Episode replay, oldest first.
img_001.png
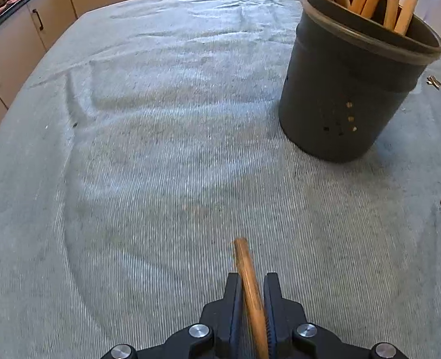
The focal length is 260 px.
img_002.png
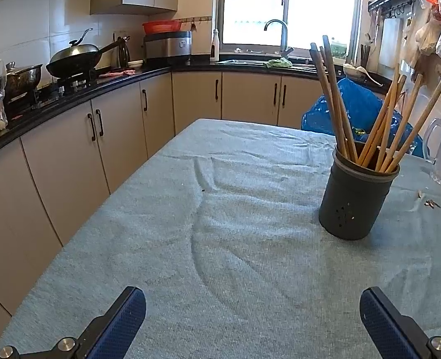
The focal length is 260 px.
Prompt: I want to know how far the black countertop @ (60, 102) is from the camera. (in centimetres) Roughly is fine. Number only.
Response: 84

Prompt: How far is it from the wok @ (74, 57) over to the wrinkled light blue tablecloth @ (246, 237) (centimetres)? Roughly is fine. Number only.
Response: 126

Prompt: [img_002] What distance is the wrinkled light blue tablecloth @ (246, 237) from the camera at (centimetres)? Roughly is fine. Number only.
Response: 29

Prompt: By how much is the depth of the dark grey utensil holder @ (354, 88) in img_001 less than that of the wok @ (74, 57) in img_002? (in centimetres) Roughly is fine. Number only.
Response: 91

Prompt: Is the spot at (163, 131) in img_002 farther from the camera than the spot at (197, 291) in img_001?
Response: Yes.

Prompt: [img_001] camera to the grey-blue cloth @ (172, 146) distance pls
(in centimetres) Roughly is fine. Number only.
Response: 17

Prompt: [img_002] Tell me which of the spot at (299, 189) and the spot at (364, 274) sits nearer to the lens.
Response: spot at (364, 274)

